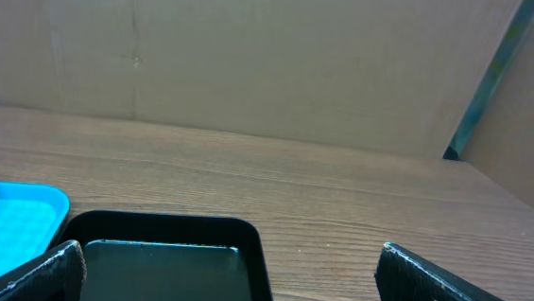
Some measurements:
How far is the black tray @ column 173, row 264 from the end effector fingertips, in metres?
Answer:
0.235
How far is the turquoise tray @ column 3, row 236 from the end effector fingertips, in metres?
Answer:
0.326
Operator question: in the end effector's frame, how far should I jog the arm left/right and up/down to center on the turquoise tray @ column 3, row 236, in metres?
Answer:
0.235 left, then 0.144 down
